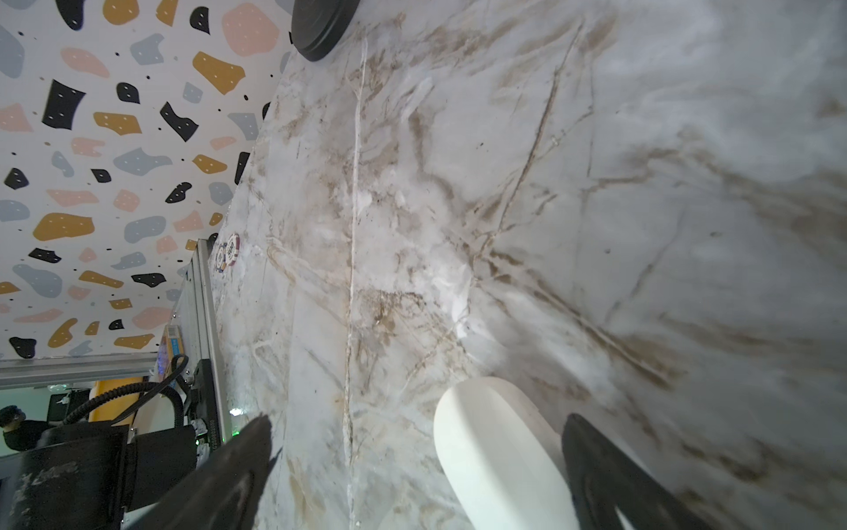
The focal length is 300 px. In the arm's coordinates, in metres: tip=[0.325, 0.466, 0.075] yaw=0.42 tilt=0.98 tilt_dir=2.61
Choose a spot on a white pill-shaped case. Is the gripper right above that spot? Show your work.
White pill-shaped case: pixel (494, 459)
Where the gripper would land: (461, 420)
Gap right in the picture ~ 0.012 m
Gap up in the picture ~ -0.010 m
Picture right, in the arm's axes = (cos(yaw), sin(yaw)) = (cos(0.42), sin(0.42)) = (0.913, 0.408)
Picture up, in the arm's axes = (-sin(yaw), cos(yaw)) = (-0.408, 0.913)
Move = gap right * picture right + gap up * picture up = 0.012 * (0.913, 0.408) + (-0.010) * (-0.408, 0.913) = (0.015, -0.004) m
New position = tip + move = (0.325, 0.466) + (0.015, -0.004) = (0.340, 0.462) m
Length of the move = sqrt(0.015**2 + (-0.004)**2) = 0.016 m
Lined up (within 0.02 m)? 0.016 < 0.02, so yes
